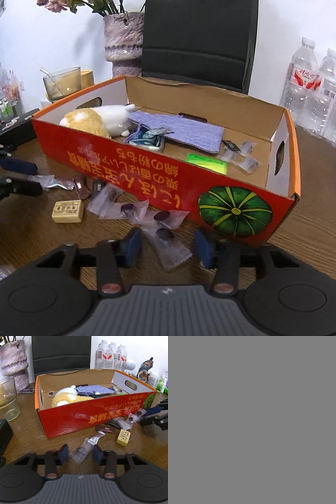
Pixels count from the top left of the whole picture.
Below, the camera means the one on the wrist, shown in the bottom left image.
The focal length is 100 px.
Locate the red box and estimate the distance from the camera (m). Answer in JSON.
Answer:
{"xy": [82, 418], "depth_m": 0.179}

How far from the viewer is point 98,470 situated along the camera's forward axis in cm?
13.8

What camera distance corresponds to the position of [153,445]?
0.173 m

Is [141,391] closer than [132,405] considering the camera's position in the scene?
No

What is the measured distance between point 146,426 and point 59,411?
21.3 cm

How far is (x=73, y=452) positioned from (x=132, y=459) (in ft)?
0.344

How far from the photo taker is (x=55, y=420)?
0.156 m

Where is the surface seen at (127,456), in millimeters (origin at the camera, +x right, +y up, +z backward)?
(43, -35, -86)

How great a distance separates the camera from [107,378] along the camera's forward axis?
0.405 meters

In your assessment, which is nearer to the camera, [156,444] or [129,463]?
[129,463]

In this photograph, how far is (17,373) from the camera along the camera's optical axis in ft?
1.048

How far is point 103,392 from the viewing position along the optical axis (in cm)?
30.8

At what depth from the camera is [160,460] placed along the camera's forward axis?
0.469ft

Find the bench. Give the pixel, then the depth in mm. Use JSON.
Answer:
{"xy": [29, 439], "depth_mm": 177}

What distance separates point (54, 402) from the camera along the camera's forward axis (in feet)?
0.607

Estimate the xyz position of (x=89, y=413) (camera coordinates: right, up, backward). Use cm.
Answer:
(1.1, 1.3, -17.8)

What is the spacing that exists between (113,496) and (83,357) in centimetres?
46.6

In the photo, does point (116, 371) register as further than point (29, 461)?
Yes

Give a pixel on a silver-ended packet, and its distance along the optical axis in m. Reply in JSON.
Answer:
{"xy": [96, 437], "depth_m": 0.184}

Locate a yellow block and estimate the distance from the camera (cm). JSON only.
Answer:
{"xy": [123, 437], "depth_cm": 17.5}

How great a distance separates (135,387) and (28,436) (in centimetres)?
36.9

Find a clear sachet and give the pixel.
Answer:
(82, 453)
